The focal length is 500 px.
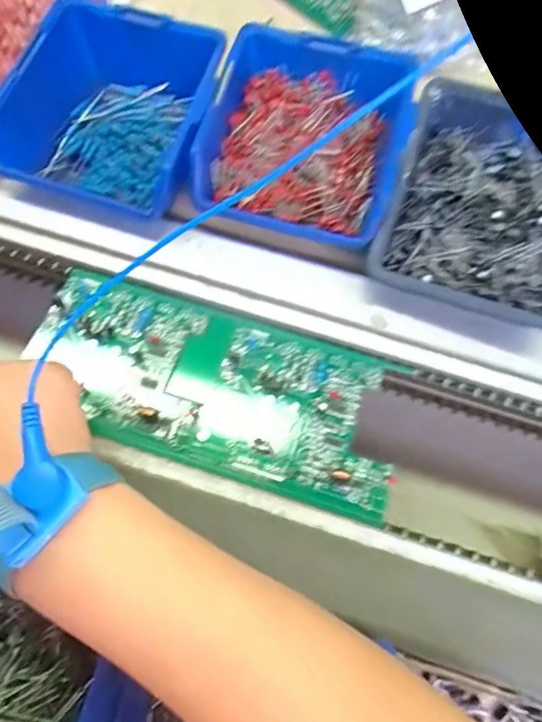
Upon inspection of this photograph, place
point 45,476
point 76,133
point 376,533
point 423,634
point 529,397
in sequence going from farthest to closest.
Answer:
1. point 76,133
2. point 529,397
3. point 376,533
4. point 423,634
5. point 45,476

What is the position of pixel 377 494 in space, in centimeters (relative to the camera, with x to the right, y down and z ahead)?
(5.8, 7.3, 27.0)

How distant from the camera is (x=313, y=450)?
279mm

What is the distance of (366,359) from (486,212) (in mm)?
121

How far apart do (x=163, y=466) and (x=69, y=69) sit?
267mm

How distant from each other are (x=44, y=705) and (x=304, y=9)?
0.519 metres

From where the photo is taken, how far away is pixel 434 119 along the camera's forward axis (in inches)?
12.68

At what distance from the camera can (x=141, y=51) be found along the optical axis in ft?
1.112

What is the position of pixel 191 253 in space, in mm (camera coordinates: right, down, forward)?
(-50, -68, 314)

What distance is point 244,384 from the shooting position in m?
0.294

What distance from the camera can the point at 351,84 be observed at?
0.333 meters

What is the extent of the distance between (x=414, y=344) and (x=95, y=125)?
0.271 meters

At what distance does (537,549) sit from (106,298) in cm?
34.5

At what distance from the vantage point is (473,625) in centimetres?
23.5

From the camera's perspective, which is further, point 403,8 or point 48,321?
point 403,8

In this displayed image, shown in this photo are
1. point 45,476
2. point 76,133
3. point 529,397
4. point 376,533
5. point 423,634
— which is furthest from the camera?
point 76,133

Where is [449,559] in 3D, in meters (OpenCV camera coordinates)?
(0.091, 0.101, 0.253)

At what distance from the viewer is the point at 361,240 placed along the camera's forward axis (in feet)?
0.985

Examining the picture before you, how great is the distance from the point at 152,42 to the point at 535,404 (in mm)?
339

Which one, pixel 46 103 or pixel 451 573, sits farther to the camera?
pixel 46 103

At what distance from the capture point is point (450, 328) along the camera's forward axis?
30.6cm

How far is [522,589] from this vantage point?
0.248m
